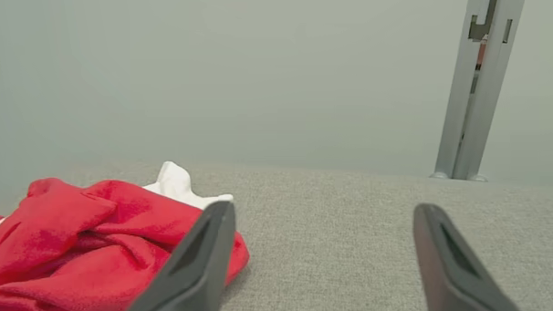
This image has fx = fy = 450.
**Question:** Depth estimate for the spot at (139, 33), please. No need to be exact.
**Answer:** Approximately 74 centimetres.

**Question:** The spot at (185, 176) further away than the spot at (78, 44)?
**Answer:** No.

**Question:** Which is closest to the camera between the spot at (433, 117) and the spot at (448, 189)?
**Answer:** The spot at (448, 189).

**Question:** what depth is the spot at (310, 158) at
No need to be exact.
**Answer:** Approximately 78 centimetres.

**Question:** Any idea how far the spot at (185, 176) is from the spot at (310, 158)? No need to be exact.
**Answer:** Approximately 40 centimetres.

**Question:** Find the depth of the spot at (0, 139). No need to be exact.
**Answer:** Approximately 85 centimetres.

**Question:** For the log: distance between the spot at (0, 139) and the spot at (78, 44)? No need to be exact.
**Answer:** Approximately 26 centimetres.

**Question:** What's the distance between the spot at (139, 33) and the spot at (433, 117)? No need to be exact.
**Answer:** Approximately 49 centimetres.

